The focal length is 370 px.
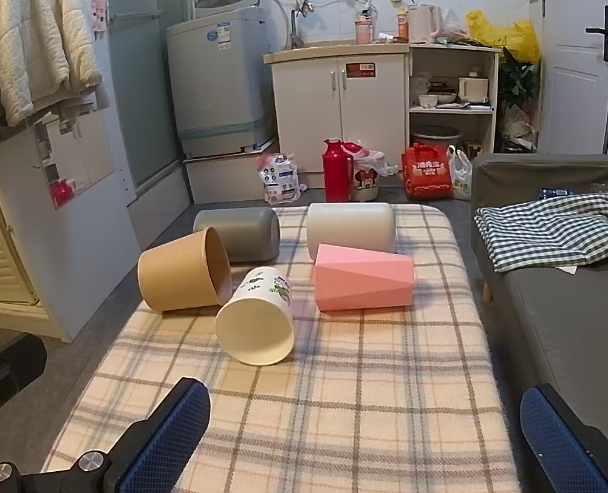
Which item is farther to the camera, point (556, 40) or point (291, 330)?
point (556, 40)

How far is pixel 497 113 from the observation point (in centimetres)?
189.7

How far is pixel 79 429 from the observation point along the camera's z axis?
28.4 centimetres

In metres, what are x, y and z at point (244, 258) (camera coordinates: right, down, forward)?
(-0.077, 0.014, 0.483)

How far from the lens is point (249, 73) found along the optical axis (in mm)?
1846

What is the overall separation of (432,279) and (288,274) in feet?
0.576

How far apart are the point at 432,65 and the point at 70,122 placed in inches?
73.01

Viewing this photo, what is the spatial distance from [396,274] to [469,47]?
73.38 inches

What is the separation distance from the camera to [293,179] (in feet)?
6.638

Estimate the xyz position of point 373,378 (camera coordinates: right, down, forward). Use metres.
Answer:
(0.058, 0.114, 0.305)

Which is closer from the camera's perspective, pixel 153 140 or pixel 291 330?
pixel 291 330

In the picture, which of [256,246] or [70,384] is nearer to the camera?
[256,246]

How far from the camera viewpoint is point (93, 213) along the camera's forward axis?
4.578 feet

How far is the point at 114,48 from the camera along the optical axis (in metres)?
1.445

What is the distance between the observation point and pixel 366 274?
1.176 ft

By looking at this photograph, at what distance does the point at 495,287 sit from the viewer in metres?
0.814

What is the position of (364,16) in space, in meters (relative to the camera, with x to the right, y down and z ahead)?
(0.303, -1.395, 1.926)

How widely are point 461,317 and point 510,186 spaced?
0.831m

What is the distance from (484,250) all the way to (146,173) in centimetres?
166.1

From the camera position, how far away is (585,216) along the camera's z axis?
2.574 ft

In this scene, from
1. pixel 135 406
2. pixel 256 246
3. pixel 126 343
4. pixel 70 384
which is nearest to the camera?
pixel 135 406

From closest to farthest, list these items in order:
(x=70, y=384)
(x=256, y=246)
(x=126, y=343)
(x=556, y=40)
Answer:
1. (x=126, y=343)
2. (x=256, y=246)
3. (x=70, y=384)
4. (x=556, y=40)

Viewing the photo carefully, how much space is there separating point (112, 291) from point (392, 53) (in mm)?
1752
